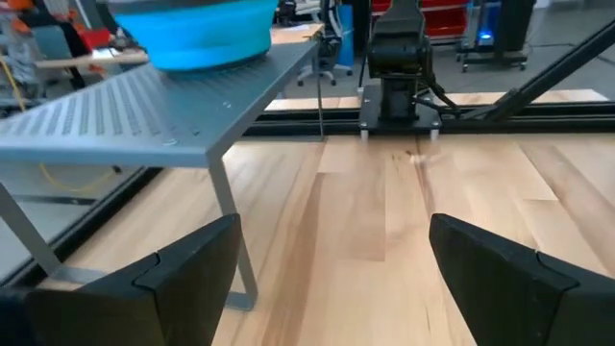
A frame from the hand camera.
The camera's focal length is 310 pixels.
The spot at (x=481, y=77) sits 2968 millimetres from the camera.
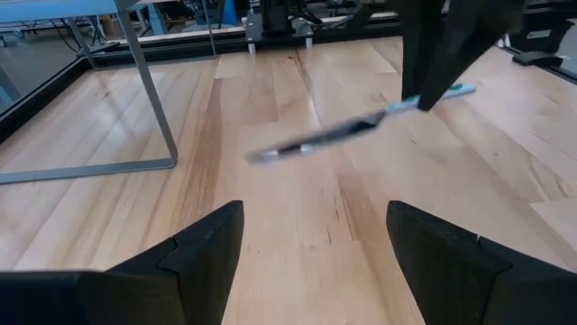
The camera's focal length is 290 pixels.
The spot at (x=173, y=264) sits 61 millimetres from the camera.
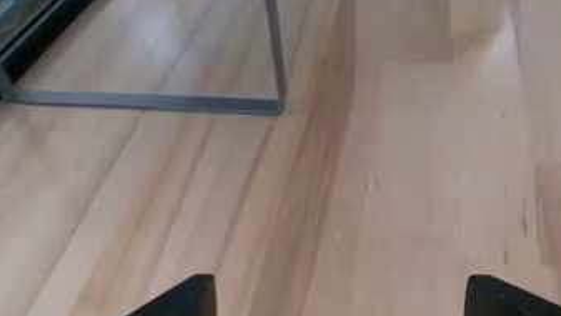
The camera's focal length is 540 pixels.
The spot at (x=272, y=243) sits 284 millimetres from the camera.
